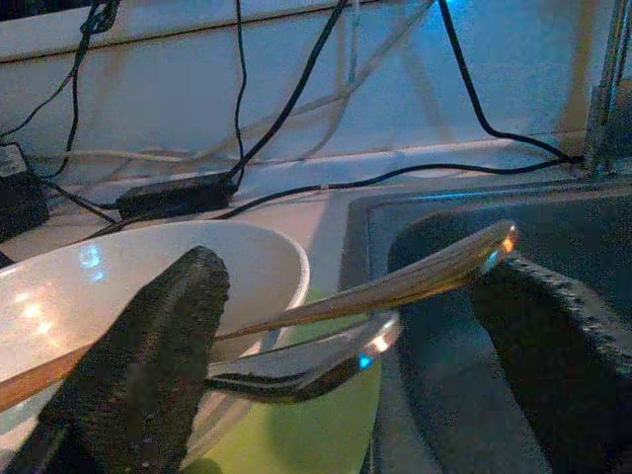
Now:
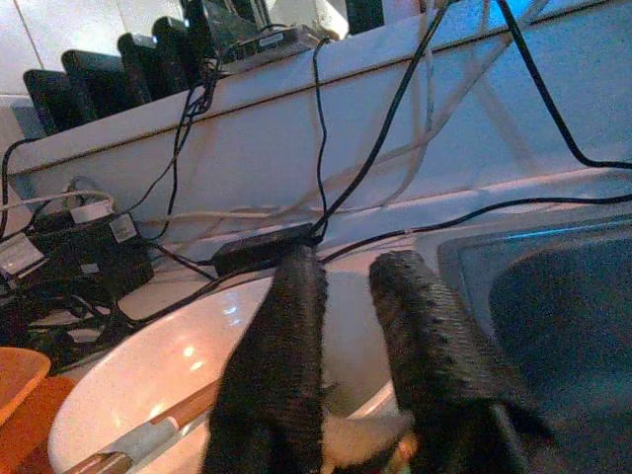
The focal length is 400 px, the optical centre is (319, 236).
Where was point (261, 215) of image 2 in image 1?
[174, 159]
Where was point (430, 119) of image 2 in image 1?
[352, 73]
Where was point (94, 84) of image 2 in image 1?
out of view
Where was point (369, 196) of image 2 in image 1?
[289, 148]
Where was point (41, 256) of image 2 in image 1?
out of view
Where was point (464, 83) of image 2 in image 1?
[389, 40]
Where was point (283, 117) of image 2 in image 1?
[201, 53]
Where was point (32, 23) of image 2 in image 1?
out of view
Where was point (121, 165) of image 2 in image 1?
[9, 87]
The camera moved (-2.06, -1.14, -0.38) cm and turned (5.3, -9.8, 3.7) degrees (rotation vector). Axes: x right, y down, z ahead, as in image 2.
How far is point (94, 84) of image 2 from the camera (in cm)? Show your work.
Match in image 1: out of view, so can't triangulate
Depth: about 58.7 cm
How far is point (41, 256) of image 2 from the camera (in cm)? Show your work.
Match in image 1: out of view, so can't triangulate
Depth: about 49.9 cm
